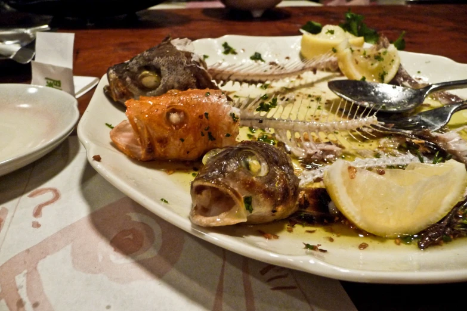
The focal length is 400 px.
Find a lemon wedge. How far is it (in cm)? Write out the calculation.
Pixel: (368, 62)
Opposite edges: (337, 58), (398, 66)
Size in pixels = √((398 − 337)² + (66 − 58)²) = 62 px
Actual size ≈ 5.9 cm
Distance from the camera = focal length × actual size / size in pixels = 400 × 5.9 / 62 = 38.1 cm
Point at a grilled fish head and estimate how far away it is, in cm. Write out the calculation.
Pixel: (158, 72)
Opposite edges: (104, 89), (205, 62)
Size in pixels = √((205 − 104)² + (89 − 62)²) = 105 px
Actual size ≈ 7.9 cm
Distance from the camera = focal length × actual size / size in pixels = 400 × 7.9 / 105 = 30.1 cm
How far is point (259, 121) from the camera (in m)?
0.29
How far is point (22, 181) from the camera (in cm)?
26.2
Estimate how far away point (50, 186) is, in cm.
26.0
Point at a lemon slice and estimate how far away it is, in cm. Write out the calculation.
Pixel: (326, 41)
Opposite edges: (300, 47), (362, 37)
Size in pixels = √((362 − 300)² + (47 − 37)²) = 63 px
Actual size ≈ 6.6 cm
Distance from the camera = focal length × actual size / size in pixels = 400 × 6.6 / 63 = 41.9 cm
